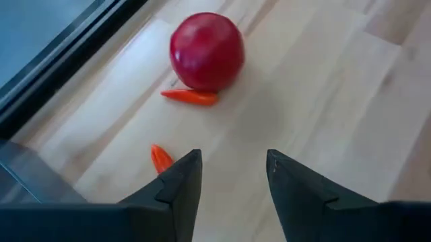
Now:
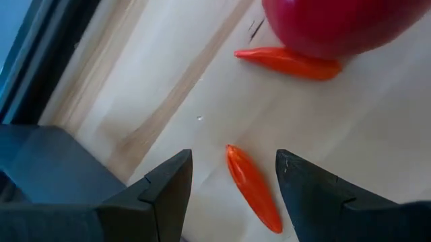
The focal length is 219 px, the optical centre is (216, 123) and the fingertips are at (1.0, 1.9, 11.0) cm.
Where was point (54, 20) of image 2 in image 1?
[45, 75]
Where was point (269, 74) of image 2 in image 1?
[180, 104]
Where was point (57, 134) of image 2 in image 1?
[23, 149]
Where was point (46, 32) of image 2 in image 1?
[38, 80]
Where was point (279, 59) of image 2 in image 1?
[185, 94]
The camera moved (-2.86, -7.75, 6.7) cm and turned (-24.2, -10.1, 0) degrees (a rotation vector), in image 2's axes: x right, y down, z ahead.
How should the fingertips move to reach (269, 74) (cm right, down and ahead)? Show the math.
Match in image 1: (180, 104)
Lens distortion: small
Without the rotation = (180, 104) rotated by (24.2, 10.1, 0) degrees = (217, 2)
Shift in y = 2 - 74 = -72 px
Pixels from centre = 2 - 123 = -121 px
Depth = (focal length · move down - pixels from centre · move ahead) / shift = (219 · (-7.75) - (-121) · 6.7) / (-72) = (-1697.25 - (-810.7)) / (-72) = -886.55 / (-72) = 12.3 cm
Right of the camera = (x - centre x) · depth / focal length = (269 - 216) · 12.3 / 219 = 3.0 cm
Down from the camera = (y - centre y) · depth / focal length = (74 - 123) · 12.3 / 219 = -2.8 cm
From the fingertips = (right, down, depth) - fingertips = (3.0, -2.8, 12.3) - (1.0, 1.9, 11.0) = (2.0, -4.7, 1.3) cm
If I closed now, would that point be between the fingertips? no
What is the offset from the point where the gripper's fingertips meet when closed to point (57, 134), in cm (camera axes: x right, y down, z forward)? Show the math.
Match in image 1: (23, 149)
Lens distortion: small
Without the rotation = (23, 149) rotated by (24.2, 10.1, 0) degrees = (77, 57)
Shift in y = 57 - 134 = -77 px
Pixels from centre = 57 - 123 = -66 px
Depth = (focal length · move down - pixels from centre · move ahead) / shift = (219 · (-7.75) - (-66) · 6.7) / (-77) = (-1697.25 - (-442.2)) / (-77) = -1255.05 / (-77) = 16.3 cm
Right of the camera ≈ -12.0 cm
Down from the camera ≈ 0.9 cm
From the fingertips = (right, down, depth) - fingertips = (-12.0, 0.9, 16.3) - (1.0, 1.9, 11.0) = (-13.0, -1.0, 5.3) cm
If I closed now, would that point be between the fingertips? no
